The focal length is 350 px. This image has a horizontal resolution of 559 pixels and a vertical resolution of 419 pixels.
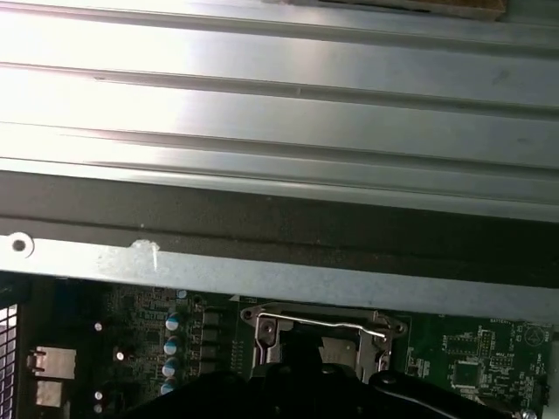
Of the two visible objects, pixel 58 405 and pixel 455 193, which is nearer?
pixel 58 405

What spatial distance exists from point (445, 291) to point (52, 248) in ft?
0.238

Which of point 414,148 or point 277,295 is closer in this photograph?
point 277,295

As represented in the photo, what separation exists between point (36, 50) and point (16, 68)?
18 millimetres

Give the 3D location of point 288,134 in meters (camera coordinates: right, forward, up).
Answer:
(0.006, 0.232, 0.053)

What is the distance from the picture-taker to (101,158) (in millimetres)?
229

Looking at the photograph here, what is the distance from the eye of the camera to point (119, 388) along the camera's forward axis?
0.715 feet

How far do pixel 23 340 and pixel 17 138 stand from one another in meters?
0.129

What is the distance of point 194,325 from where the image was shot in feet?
0.711

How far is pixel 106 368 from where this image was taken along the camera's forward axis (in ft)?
0.717

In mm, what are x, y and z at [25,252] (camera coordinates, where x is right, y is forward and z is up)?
(-47, 63, -7)

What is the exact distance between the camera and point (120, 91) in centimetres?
22.5

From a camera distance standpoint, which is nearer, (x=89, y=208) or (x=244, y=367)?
(x=89, y=208)

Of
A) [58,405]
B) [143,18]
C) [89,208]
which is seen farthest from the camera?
[143,18]

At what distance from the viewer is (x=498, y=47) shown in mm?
230

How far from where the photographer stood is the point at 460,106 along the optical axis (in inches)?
9.11

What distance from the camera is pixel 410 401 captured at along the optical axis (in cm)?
10.1

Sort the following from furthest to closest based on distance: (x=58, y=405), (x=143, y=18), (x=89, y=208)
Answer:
(x=143, y=18) > (x=58, y=405) > (x=89, y=208)

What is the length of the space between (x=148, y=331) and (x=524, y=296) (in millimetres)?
210

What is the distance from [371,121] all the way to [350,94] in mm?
23

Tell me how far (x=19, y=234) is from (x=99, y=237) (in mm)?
15

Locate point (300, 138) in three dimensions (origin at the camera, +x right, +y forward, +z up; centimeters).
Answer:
(1.4, 23.2, 5.1)

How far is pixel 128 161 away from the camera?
230 millimetres
